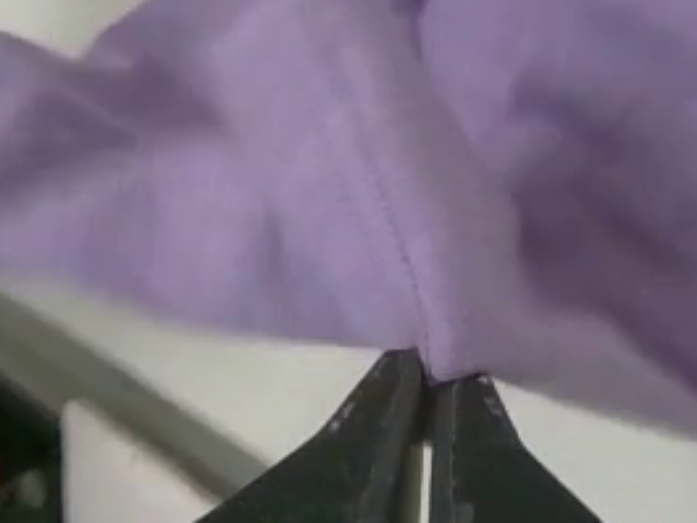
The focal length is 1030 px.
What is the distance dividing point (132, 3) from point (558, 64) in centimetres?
21.4

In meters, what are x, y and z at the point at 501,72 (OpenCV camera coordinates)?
(0.044, -0.054, 0.290)

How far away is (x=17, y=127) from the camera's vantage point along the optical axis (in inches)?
9.13

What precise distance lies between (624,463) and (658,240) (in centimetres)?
6.5

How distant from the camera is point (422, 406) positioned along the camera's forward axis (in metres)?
0.131

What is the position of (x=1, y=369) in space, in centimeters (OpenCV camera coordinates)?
(-18.8, 5.9, 58.8)

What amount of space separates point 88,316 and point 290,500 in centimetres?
42.8

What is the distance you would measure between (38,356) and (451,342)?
45.2cm

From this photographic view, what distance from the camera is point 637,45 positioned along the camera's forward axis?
0.255 metres

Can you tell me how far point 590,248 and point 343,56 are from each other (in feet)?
0.380

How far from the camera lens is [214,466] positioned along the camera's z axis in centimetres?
44.4

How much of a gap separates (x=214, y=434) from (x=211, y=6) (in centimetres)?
25.9

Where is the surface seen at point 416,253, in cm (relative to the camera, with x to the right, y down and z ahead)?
(1.0, -0.1, 15.0)

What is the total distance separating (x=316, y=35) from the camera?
18.8 centimetres

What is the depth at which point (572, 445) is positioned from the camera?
0.293 meters

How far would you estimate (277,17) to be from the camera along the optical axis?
0.643 ft

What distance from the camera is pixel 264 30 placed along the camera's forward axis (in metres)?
0.197

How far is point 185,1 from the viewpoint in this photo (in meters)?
0.220
